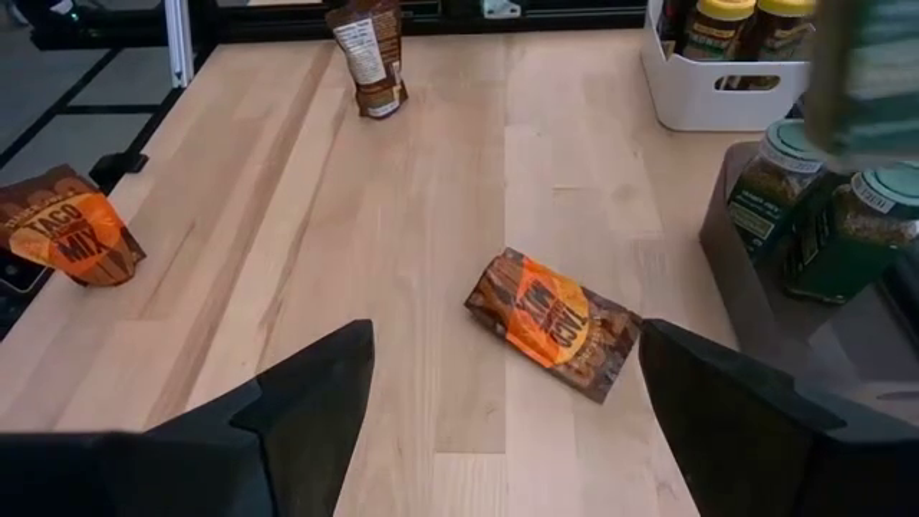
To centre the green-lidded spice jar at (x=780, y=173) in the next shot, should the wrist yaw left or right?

right

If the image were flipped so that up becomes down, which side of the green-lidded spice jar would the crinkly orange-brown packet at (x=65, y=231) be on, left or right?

left

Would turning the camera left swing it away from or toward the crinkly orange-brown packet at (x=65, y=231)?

toward

